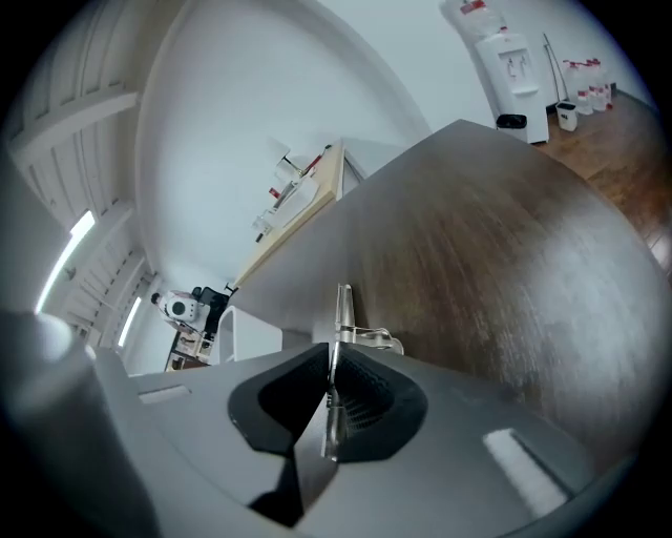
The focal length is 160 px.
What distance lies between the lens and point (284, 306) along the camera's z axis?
0.952ft

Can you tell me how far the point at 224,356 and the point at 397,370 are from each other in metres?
0.285

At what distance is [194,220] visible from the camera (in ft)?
5.749

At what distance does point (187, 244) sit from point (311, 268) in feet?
10.228

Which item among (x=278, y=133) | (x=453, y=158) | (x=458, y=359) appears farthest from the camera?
(x=278, y=133)

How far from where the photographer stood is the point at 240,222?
1.802 m

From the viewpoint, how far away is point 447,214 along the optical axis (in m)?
0.140

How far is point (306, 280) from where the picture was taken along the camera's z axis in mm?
279

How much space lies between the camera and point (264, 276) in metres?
0.495

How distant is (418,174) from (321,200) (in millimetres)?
339

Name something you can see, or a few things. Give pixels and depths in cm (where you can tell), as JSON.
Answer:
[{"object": "container", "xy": [249, 332], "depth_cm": 20.1}, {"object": "blade", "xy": [343, 310]}]

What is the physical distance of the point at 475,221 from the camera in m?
0.115

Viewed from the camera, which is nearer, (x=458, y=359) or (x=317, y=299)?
(x=458, y=359)

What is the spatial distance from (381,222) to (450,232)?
0.314ft

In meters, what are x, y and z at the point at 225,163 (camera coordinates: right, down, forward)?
(-1.071, -1.014, 1.217)

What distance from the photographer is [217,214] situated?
5.590ft

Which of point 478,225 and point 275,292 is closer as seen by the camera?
point 478,225

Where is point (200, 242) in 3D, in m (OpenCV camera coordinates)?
(-2.158, -0.391, 2.094)
